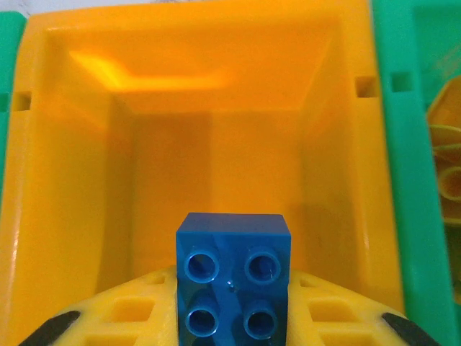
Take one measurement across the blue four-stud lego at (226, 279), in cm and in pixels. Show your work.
Real size ≈ 3.0 cm
Endpoints: (177, 279), (289, 279)
Apparent size = 289 − 177 = 112 px
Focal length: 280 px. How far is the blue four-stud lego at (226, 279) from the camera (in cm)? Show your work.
Distance from the camera = focal length × real size ÷ apparent size = 280 × 3.0 ÷ 112 = 7.5 cm
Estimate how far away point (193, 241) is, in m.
0.074
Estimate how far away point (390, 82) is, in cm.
8.5
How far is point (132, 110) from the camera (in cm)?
16.4
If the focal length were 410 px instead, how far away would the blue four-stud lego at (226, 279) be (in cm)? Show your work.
Distance from the camera = focal length × real size ÷ apparent size = 410 × 3.0 ÷ 112 = 11.0 cm
